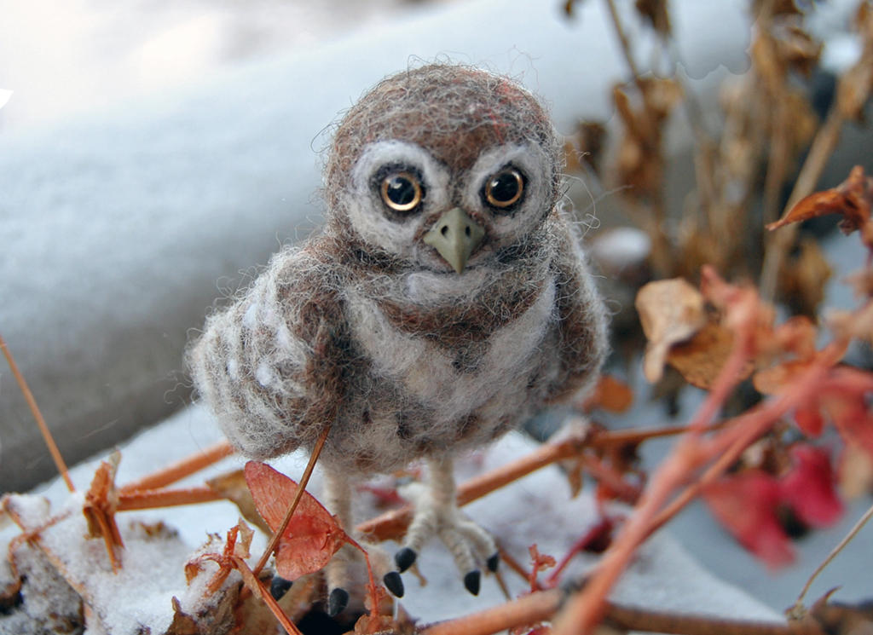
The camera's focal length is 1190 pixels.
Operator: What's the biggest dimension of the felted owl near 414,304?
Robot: Roughly 10.5 centimeters
